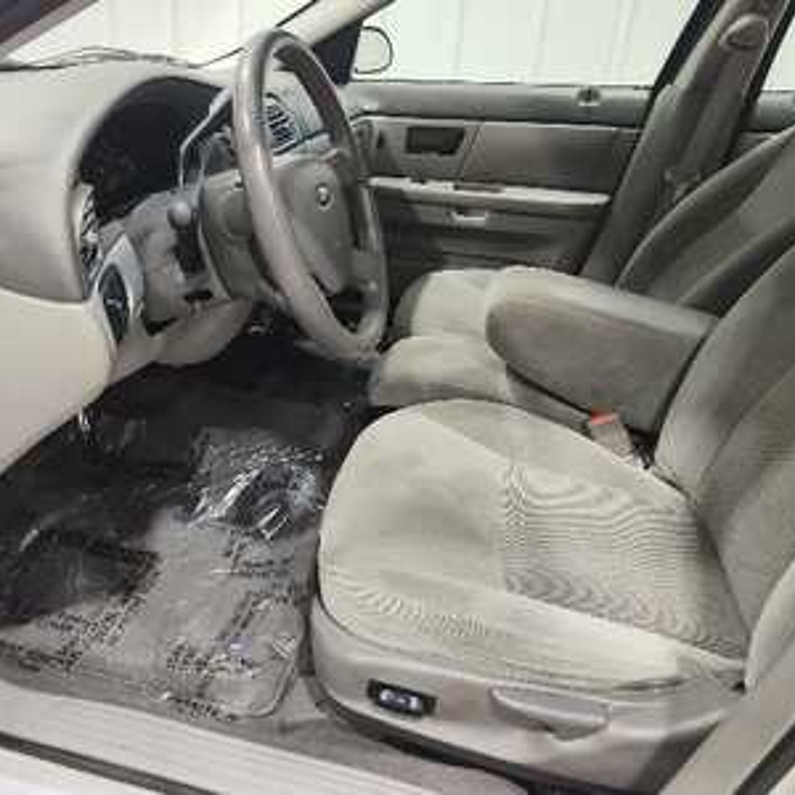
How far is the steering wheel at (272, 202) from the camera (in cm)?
84.4
